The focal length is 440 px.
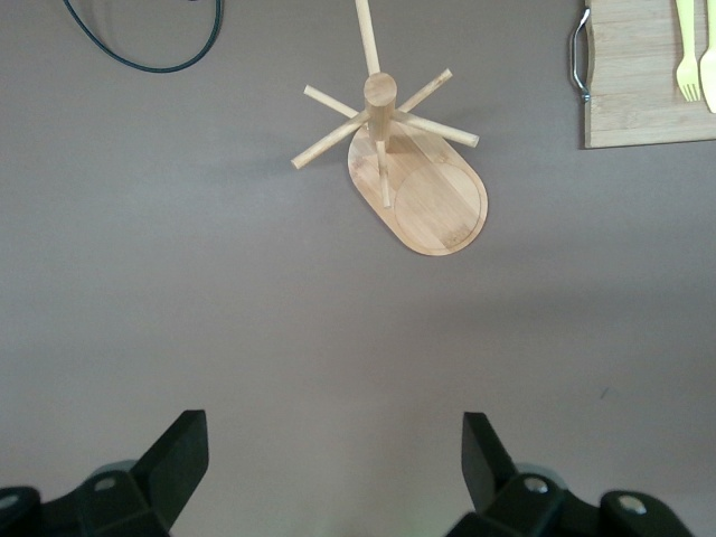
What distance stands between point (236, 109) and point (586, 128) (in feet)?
1.568

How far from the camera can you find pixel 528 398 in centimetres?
64.9

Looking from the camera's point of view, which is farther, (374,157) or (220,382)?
(220,382)

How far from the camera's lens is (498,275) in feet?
2.042

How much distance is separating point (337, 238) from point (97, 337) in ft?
1.298

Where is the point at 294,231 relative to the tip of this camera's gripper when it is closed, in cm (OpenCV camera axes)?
(-8.5, -12.3, 45.7)

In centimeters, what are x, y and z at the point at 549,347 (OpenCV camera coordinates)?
(27.7, 10.9, 63.6)

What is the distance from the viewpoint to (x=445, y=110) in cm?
59.1

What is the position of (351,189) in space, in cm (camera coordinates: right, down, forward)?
(-1.4, -11.8, 61.1)

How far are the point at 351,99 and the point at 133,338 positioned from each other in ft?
1.565

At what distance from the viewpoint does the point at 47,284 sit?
0.644 m

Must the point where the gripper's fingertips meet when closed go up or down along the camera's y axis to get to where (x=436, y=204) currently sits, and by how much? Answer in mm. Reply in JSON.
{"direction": "up", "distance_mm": 158}

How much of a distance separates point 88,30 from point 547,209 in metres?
0.676

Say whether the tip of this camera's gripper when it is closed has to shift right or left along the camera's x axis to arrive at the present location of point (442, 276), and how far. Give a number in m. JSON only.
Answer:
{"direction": "right", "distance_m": 0.127}

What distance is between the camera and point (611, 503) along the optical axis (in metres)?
0.097

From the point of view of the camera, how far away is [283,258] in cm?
62.8

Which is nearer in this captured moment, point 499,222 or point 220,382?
point 499,222

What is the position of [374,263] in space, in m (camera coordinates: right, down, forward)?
(0.018, -0.014, 0.625)

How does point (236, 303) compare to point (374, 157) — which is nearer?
point (374, 157)

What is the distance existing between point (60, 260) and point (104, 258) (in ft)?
0.219

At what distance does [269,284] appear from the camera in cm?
63.4

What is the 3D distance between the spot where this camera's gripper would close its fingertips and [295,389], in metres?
0.514

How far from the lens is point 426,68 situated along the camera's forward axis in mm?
584

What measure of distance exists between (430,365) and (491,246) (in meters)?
0.196

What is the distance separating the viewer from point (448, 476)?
67.1cm
